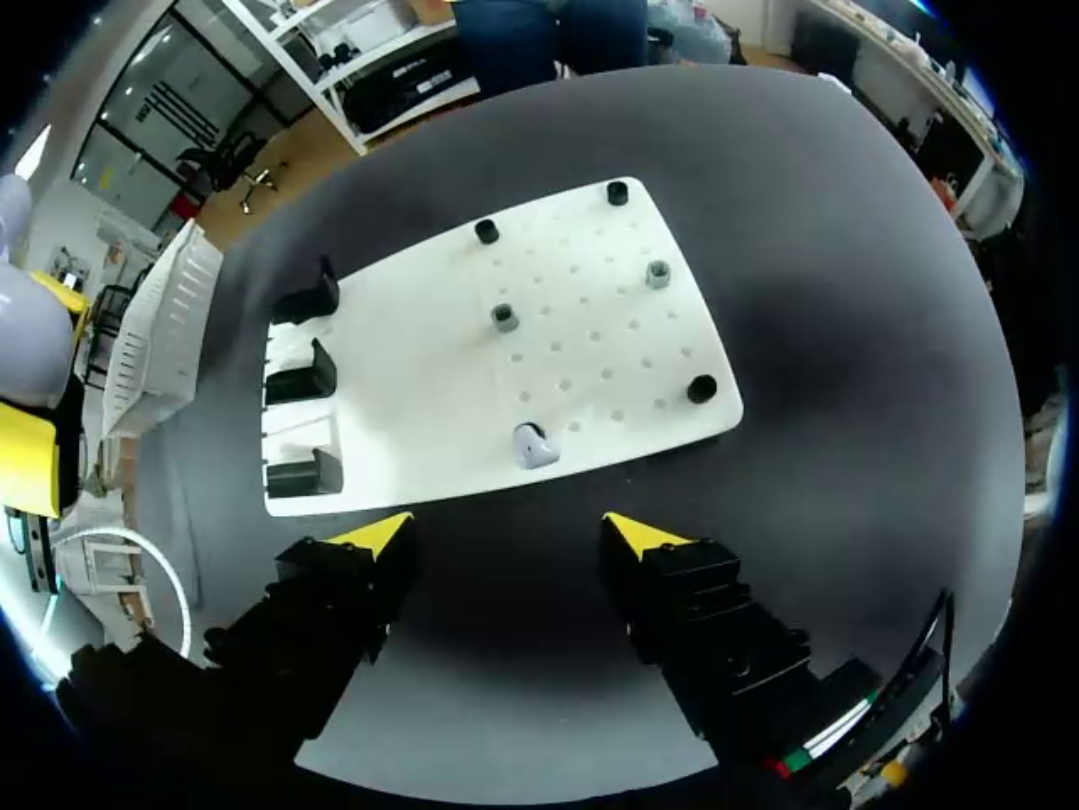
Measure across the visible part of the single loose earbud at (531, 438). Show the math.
Real span ≈ 1.7 cm
Edges: (527, 423), (541, 466)
Span in the image = sqrt((541 - 527)^2 + (466 - 423)^2) = 45 px
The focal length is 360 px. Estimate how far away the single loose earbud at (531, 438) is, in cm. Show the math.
Distance from the camera = focal length * real span / span in the image = 360 * 1.7 / 45 = 13.6 cm
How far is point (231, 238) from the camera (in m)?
1.815
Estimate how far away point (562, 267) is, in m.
0.181
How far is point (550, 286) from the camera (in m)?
0.180
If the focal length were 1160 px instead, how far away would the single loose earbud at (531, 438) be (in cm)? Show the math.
Distance from the camera = focal length * real span / span in the image = 1160 * 1.7 / 45 = 43.8 cm
